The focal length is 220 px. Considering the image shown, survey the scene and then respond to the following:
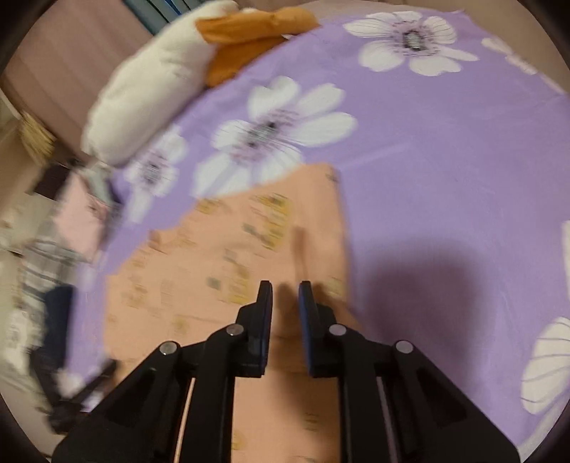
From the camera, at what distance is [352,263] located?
0.139 meters

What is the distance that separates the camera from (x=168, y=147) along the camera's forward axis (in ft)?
1.247

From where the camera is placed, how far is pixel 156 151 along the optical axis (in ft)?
1.284

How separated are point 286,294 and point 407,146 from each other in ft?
0.523

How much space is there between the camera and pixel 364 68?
25.2 centimetres

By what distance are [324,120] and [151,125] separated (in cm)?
36.6

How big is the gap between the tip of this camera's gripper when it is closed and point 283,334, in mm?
29

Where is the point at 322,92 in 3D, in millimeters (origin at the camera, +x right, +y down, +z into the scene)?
(52, -200, 264)

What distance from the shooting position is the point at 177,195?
311 mm

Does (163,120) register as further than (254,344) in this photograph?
Yes

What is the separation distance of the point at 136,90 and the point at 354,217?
450 millimetres

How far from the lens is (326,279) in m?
0.131

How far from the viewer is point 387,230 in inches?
5.41

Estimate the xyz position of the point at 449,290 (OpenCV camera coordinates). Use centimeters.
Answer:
(9.7, 3.4, 10.0)

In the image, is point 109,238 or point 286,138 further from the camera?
point 109,238

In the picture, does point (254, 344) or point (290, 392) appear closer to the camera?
point (254, 344)

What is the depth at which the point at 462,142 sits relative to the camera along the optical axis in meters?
0.134

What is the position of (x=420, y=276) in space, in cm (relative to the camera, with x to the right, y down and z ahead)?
(8.2, 2.7, 11.3)

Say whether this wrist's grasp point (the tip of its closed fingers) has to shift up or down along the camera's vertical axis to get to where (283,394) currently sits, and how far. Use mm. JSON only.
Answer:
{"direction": "down", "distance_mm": 65}

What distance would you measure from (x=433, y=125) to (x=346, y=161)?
0.100 m

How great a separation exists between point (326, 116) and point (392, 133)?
3.45 inches

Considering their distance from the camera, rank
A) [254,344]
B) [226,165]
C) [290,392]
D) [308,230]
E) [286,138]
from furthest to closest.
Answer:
1. [226,165]
2. [286,138]
3. [308,230]
4. [290,392]
5. [254,344]

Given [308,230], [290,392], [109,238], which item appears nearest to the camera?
[290,392]

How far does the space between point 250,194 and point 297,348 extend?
138 millimetres

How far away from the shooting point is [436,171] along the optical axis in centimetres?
13.7

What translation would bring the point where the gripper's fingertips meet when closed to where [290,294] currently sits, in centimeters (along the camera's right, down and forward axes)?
(0.2, 0.4, 1.1)

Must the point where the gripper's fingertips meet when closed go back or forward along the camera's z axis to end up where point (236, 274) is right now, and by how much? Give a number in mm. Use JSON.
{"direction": "forward", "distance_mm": 43}
